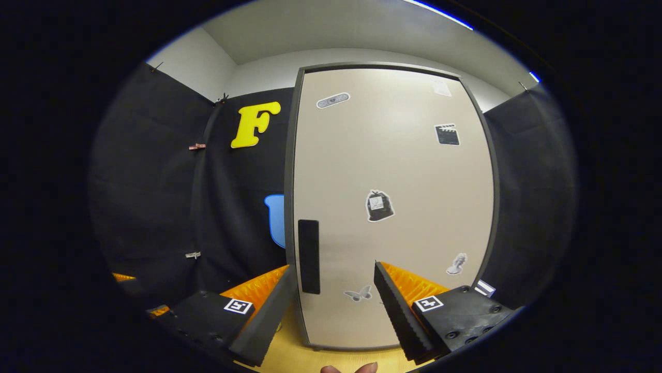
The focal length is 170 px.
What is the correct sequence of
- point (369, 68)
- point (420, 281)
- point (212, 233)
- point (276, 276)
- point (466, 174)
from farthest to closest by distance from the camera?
point (212, 233) → point (369, 68) → point (466, 174) → point (276, 276) → point (420, 281)

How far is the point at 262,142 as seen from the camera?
2.567 feet

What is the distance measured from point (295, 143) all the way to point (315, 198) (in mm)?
115

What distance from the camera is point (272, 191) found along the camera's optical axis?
78.4cm

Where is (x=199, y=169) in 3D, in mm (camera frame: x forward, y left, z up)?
(683, 718, 131)

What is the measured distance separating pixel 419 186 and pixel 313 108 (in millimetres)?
239

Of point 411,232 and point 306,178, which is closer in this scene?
point 411,232

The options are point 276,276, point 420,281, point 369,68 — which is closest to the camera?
point 420,281

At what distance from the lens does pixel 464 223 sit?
0.205 metres

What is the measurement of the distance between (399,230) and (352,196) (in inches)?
3.70

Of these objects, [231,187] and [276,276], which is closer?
[276,276]

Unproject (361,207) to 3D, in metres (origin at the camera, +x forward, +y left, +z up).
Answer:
(0.244, -0.044, -0.030)

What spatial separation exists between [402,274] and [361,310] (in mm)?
222

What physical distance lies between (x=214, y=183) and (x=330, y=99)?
0.768 m

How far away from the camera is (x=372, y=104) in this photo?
24.8cm

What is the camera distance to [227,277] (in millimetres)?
687

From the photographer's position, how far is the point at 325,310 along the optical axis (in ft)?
0.802

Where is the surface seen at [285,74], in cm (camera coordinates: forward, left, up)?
(84.5, 31.8, 90.2)

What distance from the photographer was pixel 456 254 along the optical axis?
20.4cm

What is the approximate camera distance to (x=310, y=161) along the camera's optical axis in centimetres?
26.4

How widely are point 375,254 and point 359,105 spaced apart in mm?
283

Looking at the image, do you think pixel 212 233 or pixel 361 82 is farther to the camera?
pixel 212 233

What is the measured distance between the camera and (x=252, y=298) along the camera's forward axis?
7.7cm
